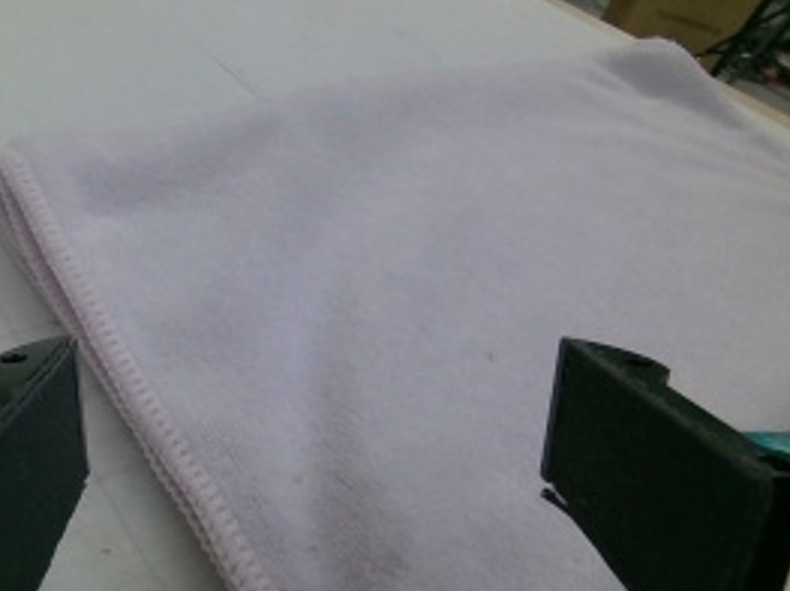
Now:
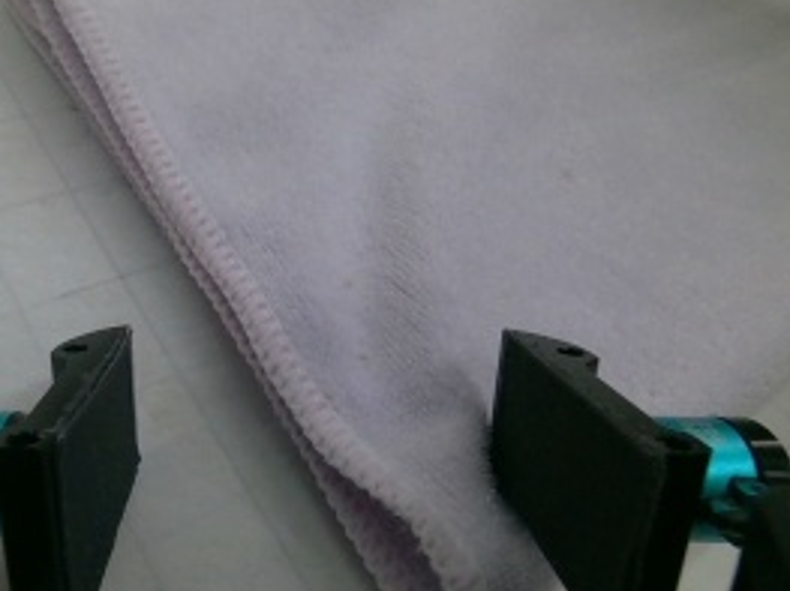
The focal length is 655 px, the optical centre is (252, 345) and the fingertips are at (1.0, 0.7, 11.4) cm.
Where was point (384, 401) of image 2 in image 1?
[332, 589]
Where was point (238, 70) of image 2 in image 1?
[197, 289]
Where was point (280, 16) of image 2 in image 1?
[231, 236]
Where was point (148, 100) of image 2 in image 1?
[120, 323]
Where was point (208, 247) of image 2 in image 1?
[173, 456]
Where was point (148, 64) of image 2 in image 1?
[120, 291]
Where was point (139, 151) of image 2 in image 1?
[112, 370]
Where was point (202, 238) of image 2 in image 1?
[168, 448]
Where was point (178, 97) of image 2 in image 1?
[146, 318]
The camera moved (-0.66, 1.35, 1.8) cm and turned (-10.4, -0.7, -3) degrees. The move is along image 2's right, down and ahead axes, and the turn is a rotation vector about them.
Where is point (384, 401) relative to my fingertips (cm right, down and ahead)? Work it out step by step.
Same point in image 1: (332, 589)
Lens distortion: small
Corrected for the turn = (332, 589) rotated by (10.4, 0.7, 3) degrees = (327, 465)
Disparity in y = 465 - 401 = 64 px
Pixels from centre = 465 - 345 = 120 px
Depth = (focal length * move down - pixels from centre * move ahead) / disparity = (655 * 1.35 - 120 * 1.8) / 64 = (884.25 - 216) / 64 = 668.25 / 64 = 10.4 cm
Right of the camera = (x - centre x) * depth / focal length = (384 - 252) * 10.4 / 655 = 2.1 cm
Down from the camera = (y - centre y) * depth / focal length = (401 - 345) * 10.4 / 655 = 0.9 cm
Offset = (right, down, depth) - fingertips = (2.1, 0.9, 10.4) - (1.0, 0.7, 11.4) = (1.1, 0.2, -1.0) cm
If I closed now, would that point be between the fingertips? yes
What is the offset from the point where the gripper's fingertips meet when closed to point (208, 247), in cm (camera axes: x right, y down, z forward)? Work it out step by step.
Same point in image 1: (173, 456)
Lens distortion: small
Corrected for the turn = (173, 456) rotated by (10.4, 0.7, 3) degrees = (180, 332)
Disparity in y = 332 - 247 = 85 px
Pixels from centre = 332 - 345 = -13 px
Depth = (focal length * move down - pixels from centre * move ahead) / disparity = (655 * 1.35 - (-13) * 1.8) / 85 = (884.25 - (-23.4)) / 85 = 907.65 / 85 = 10.7 cm
Right of the camera = (x - centre x) * depth / focal length = (208 - 252) * 10.7 / 655 = -0.7 cm
Down from the camera = (y - centre y) * depth / focal length = (247 - 345) * 10.7 / 655 = -1.6 cm
Offset = (right, down, depth) - fingertips = (-0.7, -1.6, 10.7) - (1.0, 0.7, 11.4) = (-1.7, -2.3, -0.7) cm
If I closed now, would that point be between the fingertips? no
